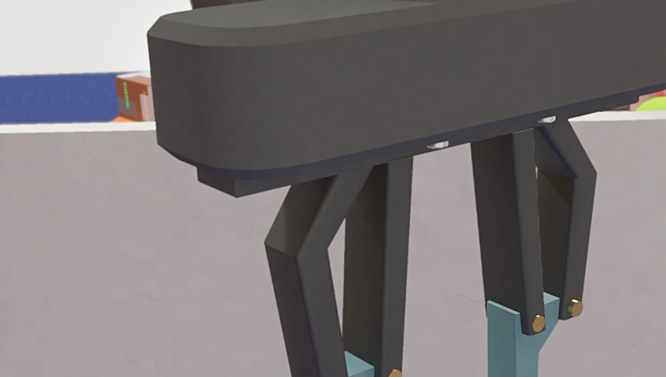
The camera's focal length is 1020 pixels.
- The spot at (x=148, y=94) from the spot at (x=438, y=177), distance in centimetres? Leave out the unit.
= 66.2
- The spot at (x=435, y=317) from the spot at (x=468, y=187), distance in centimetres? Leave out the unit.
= 8.5
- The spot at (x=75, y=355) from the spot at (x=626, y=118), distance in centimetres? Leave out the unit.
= 37.6
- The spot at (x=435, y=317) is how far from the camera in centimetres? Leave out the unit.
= 61.9
